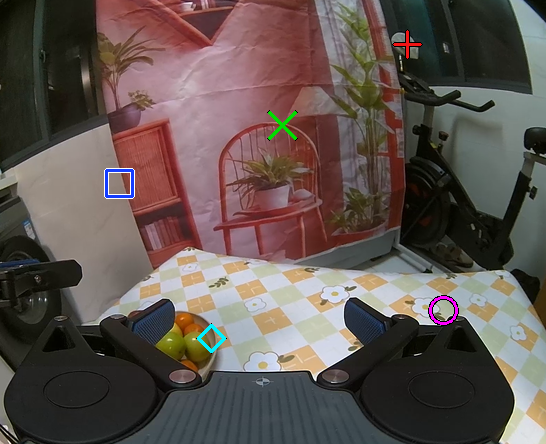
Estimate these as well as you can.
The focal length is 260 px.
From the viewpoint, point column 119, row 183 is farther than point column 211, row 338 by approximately 65.0 cm.
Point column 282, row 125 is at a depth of 92.1 cm.
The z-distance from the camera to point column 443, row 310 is 37.1 cm.
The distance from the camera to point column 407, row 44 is 118.8 cm.
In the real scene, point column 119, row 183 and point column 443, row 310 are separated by 124.5 cm, point to point.
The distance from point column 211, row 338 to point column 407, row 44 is 181.6 cm.
